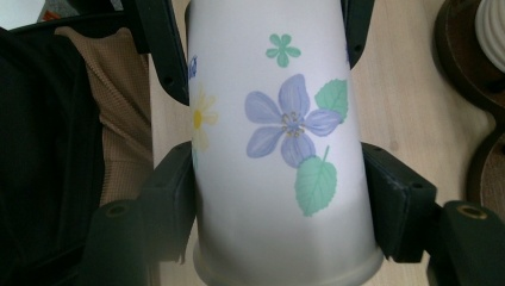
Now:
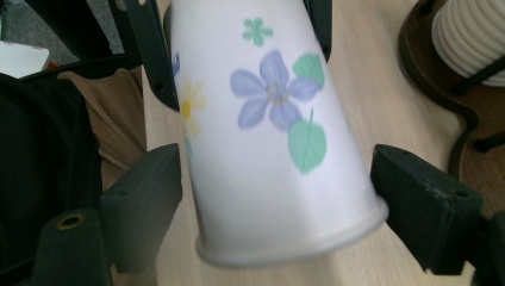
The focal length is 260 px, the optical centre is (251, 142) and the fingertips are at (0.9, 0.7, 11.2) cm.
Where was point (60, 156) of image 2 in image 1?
[59, 121]
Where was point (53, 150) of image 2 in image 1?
[52, 115]
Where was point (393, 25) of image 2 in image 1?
[432, 5]
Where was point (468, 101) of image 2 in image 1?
[503, 101]
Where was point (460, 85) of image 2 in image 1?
[498, 82]
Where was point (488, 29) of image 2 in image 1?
out of view
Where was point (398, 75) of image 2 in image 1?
[429, 64]
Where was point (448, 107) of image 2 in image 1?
[479, 105]
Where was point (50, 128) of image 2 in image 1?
[49, 90]
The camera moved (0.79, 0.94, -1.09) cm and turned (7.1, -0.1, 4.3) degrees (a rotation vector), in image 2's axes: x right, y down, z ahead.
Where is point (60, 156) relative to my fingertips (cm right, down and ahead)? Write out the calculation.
Match in image 1: (59, 121)
Lens distortion: small
Corrected for the turn = (59, 121) rotated by (-7.1, 0.1, -4.3) degrees = (60, 168)
Disparity in y = 168 - 156 = 12 px
Pixels from centre = 168 - 142 = 26 px
Depth = (focal length * move down - pixels from centre * move ahead) / disparity = (260 * 0.94 - 26 * (-1.09)) / 12 = (244.4 - (-28.34)) / 12 = 272.74 / 12 = 22.7 cm
Right of the camera ~ -17.0 cm
Down from the camera ~ 1.2 cm
From the fingertips = (right, down, depth) - fingertips = (-17.0, 1.2, 22.7) - (0.9, 0.7, 11.2) = (-17.9, 0.5, 11.5) cm
Between the fingers? no
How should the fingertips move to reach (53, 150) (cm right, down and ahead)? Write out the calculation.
Match in image 1: (52, 115)
Lens distortion: small
Corrected for the turn = (52, 115) rotated by (-7.1, 0.1, -4.3) degrees = (53, 162)
Disparity in y = 162 - 150 = 12 px
Pixels from centre = 162 - 142 = 20 px
Depth = (focal length * move down - pixels from centre * move ahead) / disparity = (260 * 0.94 - 20 * (-1.09)) / 12 = (244.4 - (-21.8)) / 12 = 266.2 / 12 = 22.2 cm
Right of the camera ~ -17.2 cm
Down from the camera ~ 0.7 cm
From the fingertips = (right, down, depth) - fingertips = (-17.2, 0.7, 22.2) - (0.9, 0.7, 11.2) = (-18.1, 0.0, 11.0) cm
Between the fingers? no
